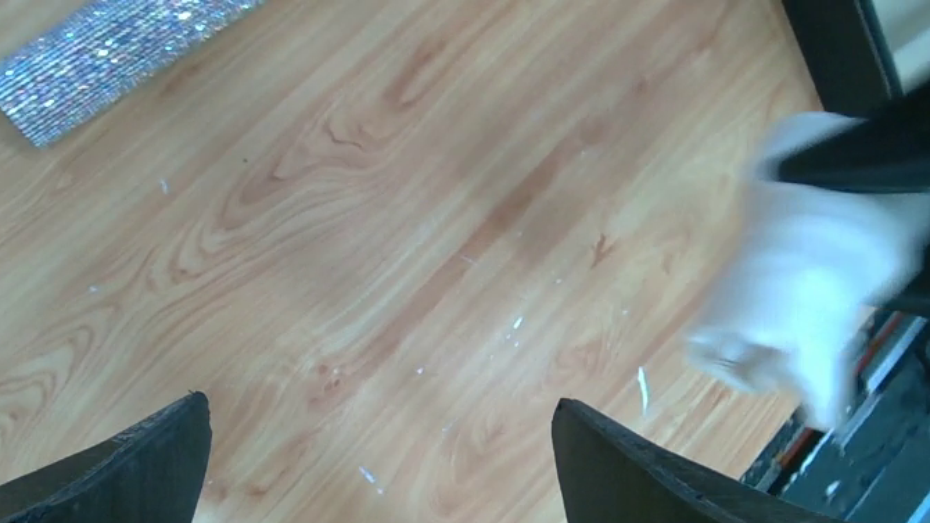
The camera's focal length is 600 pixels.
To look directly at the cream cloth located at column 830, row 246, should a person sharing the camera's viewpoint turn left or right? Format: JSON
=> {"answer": "right"}
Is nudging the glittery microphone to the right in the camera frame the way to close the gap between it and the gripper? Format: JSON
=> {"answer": "yes"}
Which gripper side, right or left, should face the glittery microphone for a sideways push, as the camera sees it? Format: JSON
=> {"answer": "left"}
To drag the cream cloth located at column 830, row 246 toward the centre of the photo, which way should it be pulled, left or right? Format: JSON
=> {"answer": "left"}
